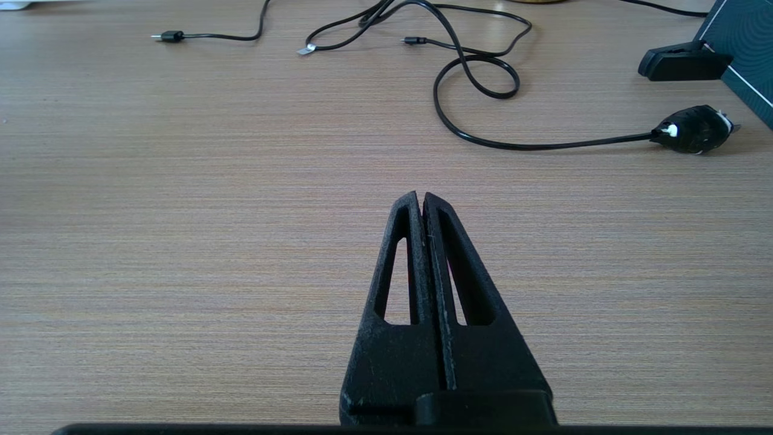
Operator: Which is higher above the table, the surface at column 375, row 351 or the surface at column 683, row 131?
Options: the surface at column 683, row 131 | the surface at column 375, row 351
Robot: the surface at column 375, row 351
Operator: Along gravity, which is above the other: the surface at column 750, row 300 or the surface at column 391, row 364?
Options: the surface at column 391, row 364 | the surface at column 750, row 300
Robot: the surface at column 391, row 364
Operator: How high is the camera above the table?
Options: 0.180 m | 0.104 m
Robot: 0.180 m
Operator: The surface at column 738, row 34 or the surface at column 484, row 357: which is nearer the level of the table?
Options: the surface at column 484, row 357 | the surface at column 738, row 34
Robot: the surface at column 738, row 34
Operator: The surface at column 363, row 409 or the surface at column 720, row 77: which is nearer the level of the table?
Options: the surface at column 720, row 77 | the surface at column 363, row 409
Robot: the surface at column 720, row 77
